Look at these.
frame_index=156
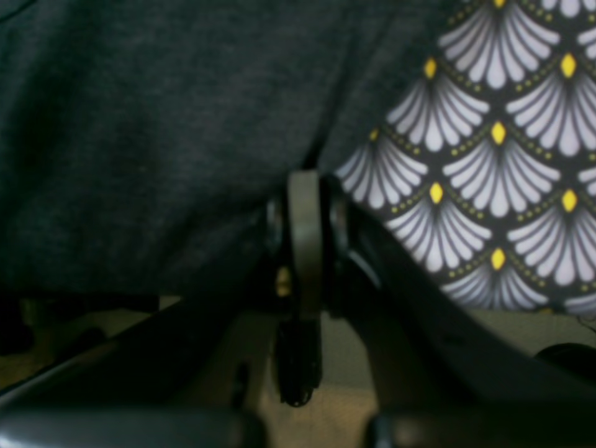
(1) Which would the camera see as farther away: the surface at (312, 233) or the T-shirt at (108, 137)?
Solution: The T-shirt at (108, 137)
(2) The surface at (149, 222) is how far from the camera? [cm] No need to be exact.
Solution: 12 cm
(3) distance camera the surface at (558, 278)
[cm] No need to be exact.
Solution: 10 cm
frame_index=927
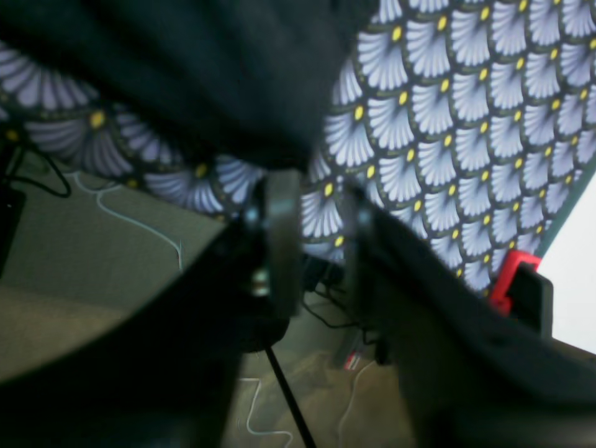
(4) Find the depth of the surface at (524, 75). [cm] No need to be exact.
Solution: 19 cm
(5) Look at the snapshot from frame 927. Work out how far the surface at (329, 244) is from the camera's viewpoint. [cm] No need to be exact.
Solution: 18 cm
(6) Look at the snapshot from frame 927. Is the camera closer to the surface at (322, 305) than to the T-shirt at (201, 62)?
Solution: No
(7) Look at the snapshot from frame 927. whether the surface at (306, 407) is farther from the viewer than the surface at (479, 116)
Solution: Yes
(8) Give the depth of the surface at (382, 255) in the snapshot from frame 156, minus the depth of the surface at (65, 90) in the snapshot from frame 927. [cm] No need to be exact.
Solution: -5 cm
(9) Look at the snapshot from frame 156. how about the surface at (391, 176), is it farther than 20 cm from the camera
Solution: No
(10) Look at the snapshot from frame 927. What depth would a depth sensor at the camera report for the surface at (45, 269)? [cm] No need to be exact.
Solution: 86 cm
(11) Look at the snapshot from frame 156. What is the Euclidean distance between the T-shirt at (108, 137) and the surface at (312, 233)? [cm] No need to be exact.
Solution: 8 cm
